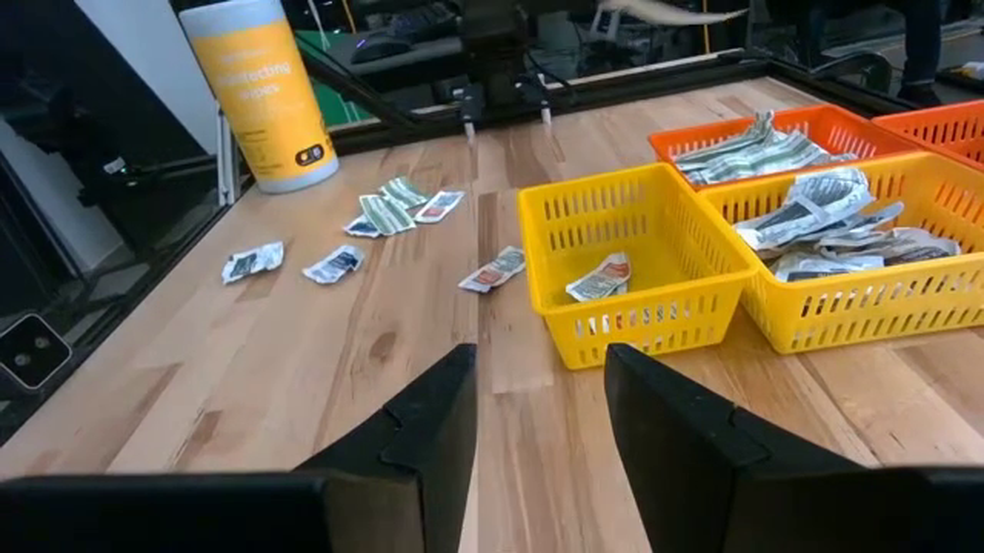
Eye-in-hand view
### Wrist camera view: which way, up or down, to aim the gripper at the orange basket at (x=841, y=131)?
up

### What distance is the white packet at (x=262, y=260) from the robot's fingertips?
43 centimetres

### How far left or right should I steer the arm to line up with the yellow basket at (x=634, y=212)?
9 centimetres right

### How far is the orange basket at (x=841, y=131) laterally from where the fingertips are?
26 centimetres right

### the depth at the orange basket at (x=841, y=131)?
39 centimetres

### remaining fingertip advance to the yellow basket at (x=634, y=212)?
28 centimetres

